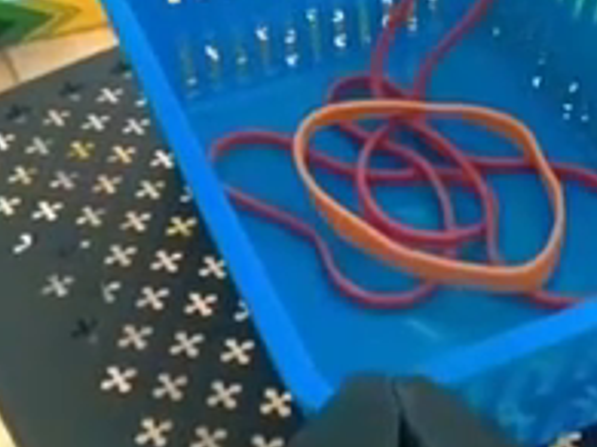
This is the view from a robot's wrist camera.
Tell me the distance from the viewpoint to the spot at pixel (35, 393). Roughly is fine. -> 20 cm
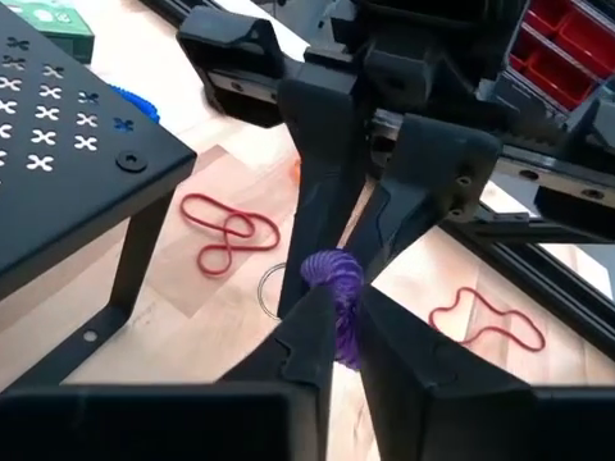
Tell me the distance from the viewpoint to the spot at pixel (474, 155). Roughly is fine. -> 12 cm
